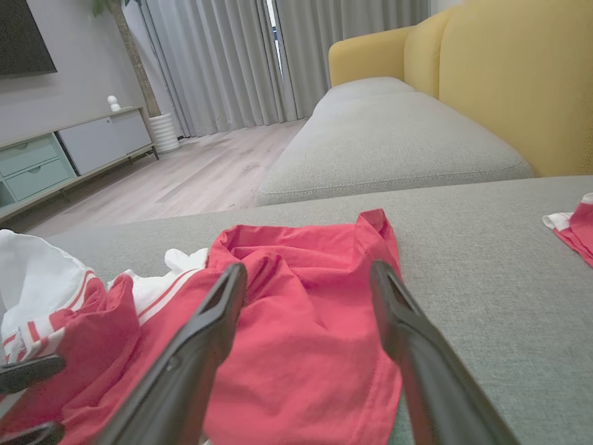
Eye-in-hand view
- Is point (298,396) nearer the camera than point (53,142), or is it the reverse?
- Point (298,396).
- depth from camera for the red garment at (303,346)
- 16.5 centimetres.
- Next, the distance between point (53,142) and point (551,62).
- 251.1 centimetres.
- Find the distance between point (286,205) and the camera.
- 43.5 centimetres.
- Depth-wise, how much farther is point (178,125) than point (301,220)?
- 355.9 centimetres.
